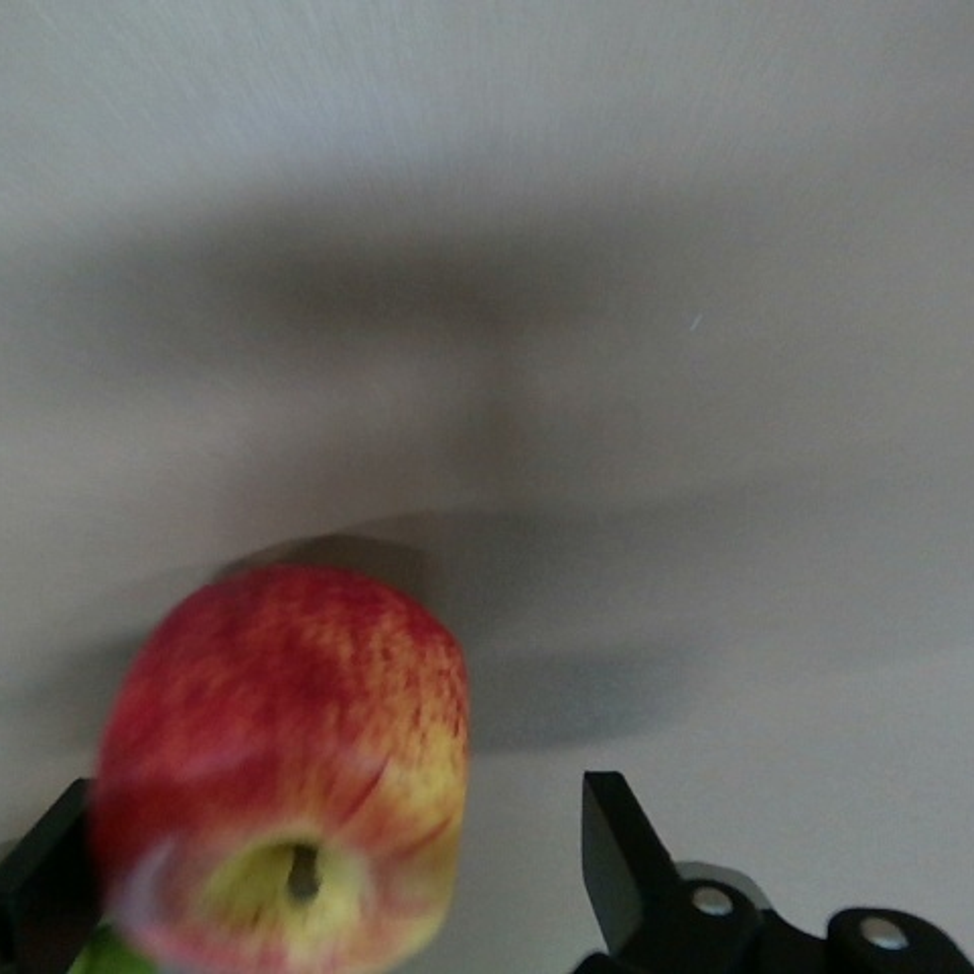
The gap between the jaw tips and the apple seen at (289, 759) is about 5 cm.
